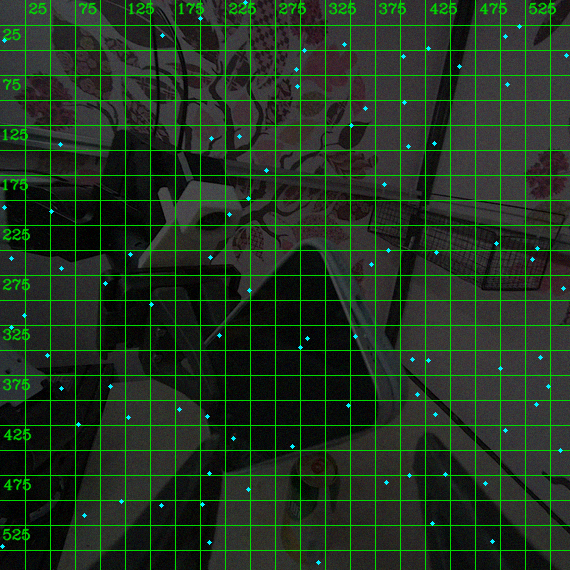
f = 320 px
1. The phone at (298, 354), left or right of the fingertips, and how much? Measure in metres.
0.007 m to the left
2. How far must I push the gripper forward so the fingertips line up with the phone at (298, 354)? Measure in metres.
About 0.049 m
